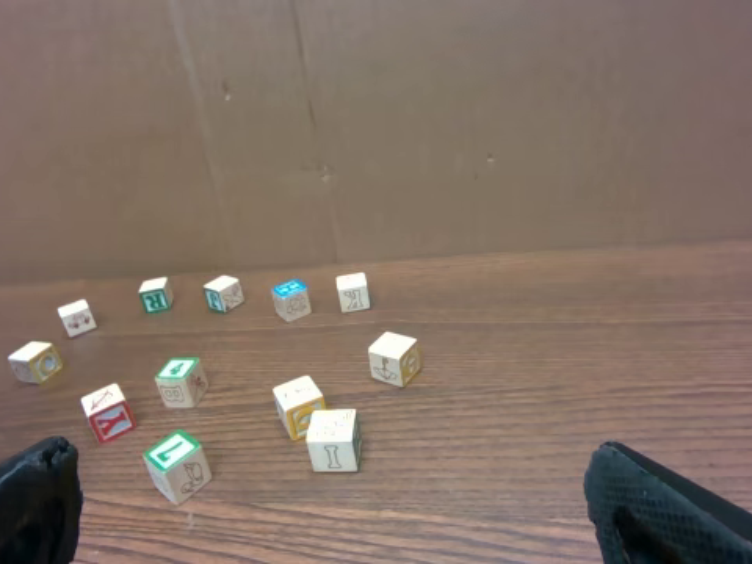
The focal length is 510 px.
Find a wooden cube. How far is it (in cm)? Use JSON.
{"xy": [177, 464], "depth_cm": 32.8}
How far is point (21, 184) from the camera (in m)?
0.725
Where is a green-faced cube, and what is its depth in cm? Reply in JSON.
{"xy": [180, 381], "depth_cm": 41.7}
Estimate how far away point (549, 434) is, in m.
0.339
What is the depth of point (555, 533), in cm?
27.5
